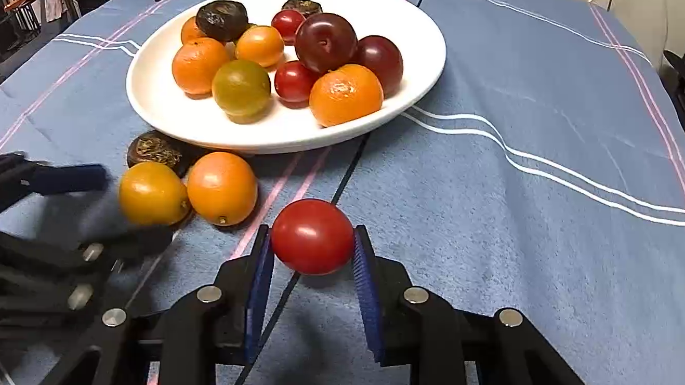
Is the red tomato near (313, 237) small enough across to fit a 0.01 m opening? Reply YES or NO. NO
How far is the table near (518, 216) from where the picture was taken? about 15.4 cm
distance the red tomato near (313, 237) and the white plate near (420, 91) about 11.3 cm
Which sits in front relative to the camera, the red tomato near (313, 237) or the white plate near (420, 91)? the red tomato
